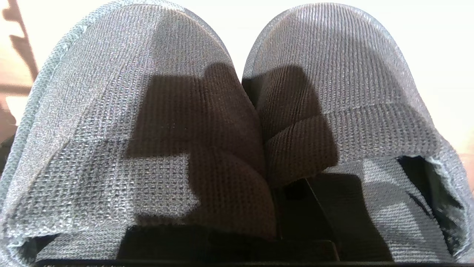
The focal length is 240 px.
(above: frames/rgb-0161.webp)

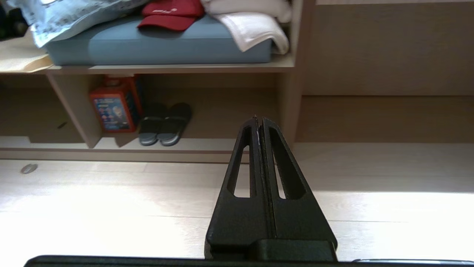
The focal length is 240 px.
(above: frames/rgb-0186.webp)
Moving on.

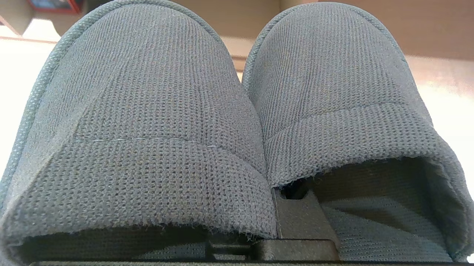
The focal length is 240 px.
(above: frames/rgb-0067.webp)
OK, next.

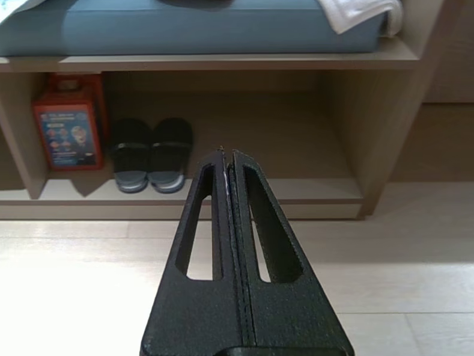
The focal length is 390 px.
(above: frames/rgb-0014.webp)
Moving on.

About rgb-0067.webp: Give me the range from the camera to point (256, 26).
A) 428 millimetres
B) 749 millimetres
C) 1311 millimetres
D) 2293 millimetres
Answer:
B
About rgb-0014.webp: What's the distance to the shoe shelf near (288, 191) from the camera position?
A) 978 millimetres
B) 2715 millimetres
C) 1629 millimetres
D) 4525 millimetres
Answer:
A
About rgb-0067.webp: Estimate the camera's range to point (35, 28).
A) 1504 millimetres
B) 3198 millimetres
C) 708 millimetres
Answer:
C
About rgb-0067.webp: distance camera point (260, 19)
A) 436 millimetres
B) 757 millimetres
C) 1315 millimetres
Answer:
B
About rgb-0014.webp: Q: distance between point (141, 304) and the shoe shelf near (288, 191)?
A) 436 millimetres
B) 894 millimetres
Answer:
A
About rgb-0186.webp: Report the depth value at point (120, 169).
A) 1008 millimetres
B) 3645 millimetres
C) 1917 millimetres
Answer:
A
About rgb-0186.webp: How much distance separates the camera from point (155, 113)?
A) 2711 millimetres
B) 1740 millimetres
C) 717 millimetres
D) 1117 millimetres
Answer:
D
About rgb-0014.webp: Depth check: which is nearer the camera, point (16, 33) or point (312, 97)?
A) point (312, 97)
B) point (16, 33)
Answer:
B
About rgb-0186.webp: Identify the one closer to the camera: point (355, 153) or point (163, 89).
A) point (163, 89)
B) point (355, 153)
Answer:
B
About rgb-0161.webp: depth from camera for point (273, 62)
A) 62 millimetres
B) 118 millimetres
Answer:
B
